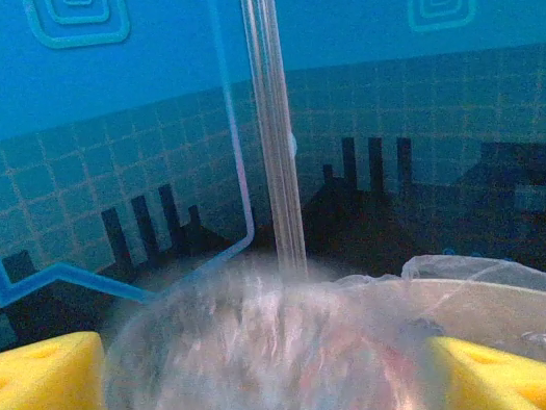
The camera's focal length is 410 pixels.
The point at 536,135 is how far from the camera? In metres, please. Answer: Roughly 0.477 m
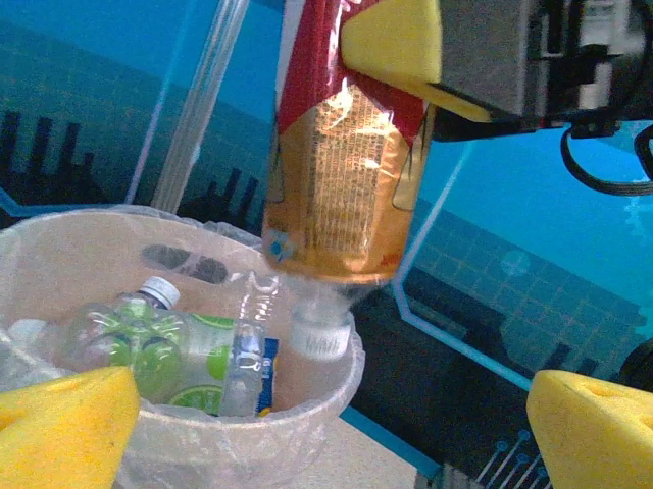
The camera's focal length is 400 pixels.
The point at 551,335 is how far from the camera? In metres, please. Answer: Roughly 0.632 m
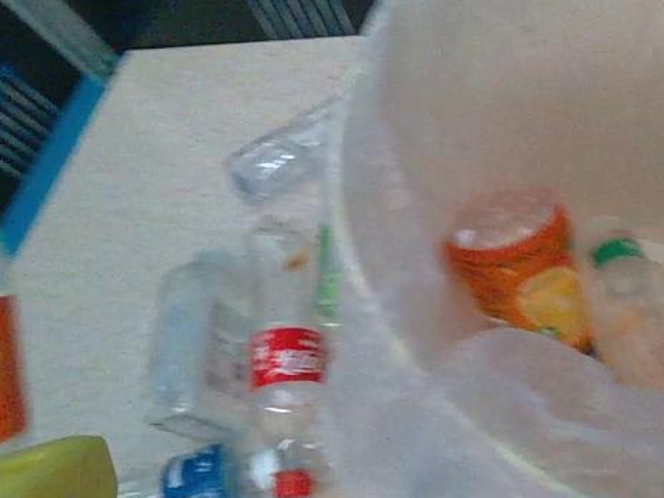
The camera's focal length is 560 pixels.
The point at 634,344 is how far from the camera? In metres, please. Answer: Roughly 0.341 m
